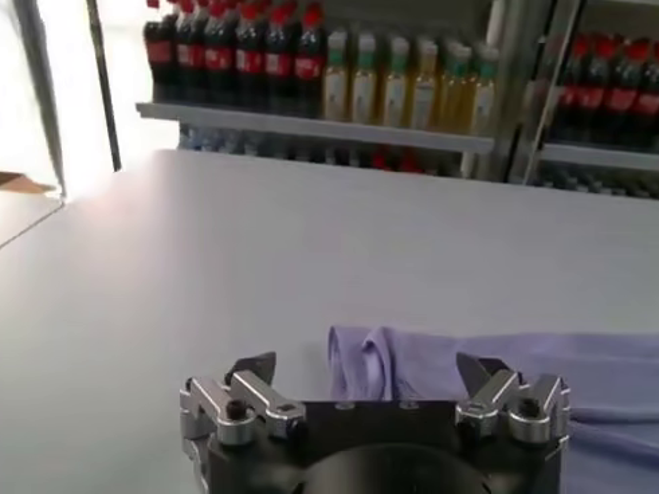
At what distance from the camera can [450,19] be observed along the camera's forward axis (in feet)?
4.178

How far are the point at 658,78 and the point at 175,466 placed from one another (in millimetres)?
1275

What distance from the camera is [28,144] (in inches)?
72.28

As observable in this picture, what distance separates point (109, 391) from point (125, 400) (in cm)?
1.3

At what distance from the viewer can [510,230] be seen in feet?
1.603

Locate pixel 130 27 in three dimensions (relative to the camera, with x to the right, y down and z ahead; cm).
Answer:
(-65.8, -72.7, 148.8)

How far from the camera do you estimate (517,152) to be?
3.304ft

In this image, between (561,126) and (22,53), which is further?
(22,53)

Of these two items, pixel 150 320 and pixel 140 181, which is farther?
pixel 140 181

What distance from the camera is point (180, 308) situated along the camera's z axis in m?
0.332

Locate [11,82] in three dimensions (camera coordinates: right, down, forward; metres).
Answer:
(-1.215, -0.627, 1.721)

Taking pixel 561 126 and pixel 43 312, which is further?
pixel 561 126

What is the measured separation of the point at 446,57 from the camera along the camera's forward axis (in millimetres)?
1062

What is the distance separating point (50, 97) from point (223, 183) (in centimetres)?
161.2

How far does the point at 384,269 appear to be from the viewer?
40.0 cm

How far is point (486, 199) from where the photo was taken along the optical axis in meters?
0.559

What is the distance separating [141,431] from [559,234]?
0.455 metres
